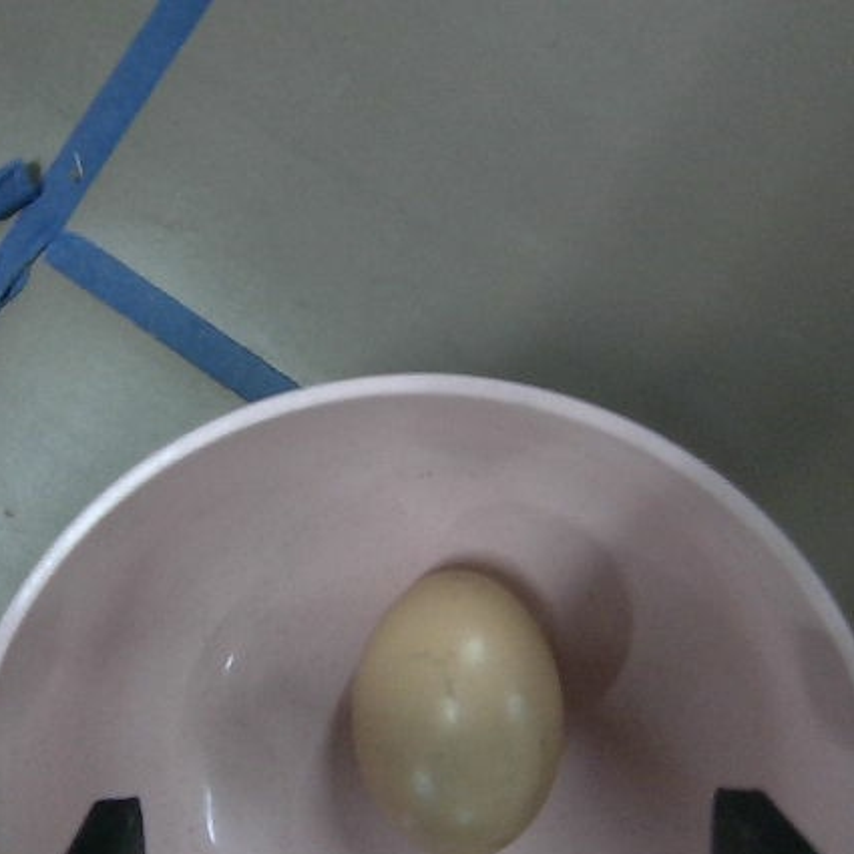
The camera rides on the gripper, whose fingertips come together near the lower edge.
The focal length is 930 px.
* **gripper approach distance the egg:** 17 millimetres
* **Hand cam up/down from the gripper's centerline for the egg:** up
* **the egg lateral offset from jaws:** right: 8 millimetres
